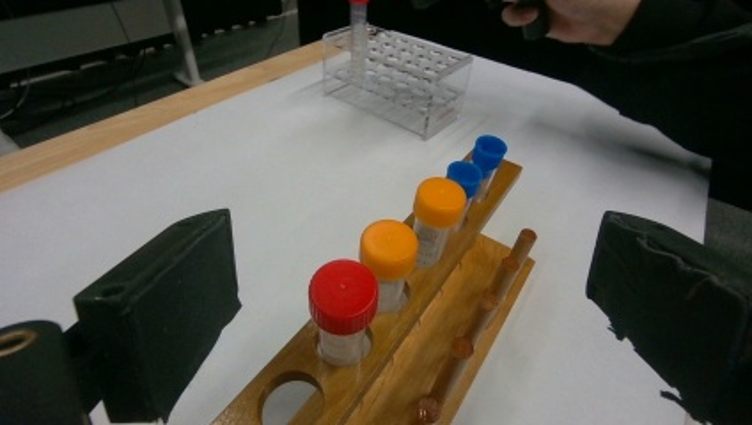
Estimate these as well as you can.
Measured from the camera, is the wooden rack located at (410, 372) farther or closer than the orange cap located at (387, 238)? farther
Is the red cap located at (343, 287) narrow enough to fit in a gripper that opens to 4.1 cm? True or false? true
Is the orange cap located at (387, 238) less than 4.4 cm in width? True or false? true
how far and which way, in camera directions (left/right, up/down, forward/back), is the orange-capped tube located at (440, 193) from the wooden rack located at (410, 372)? Roughly is fine. right: 1 cm; up: 10 cm; back: 6 cm
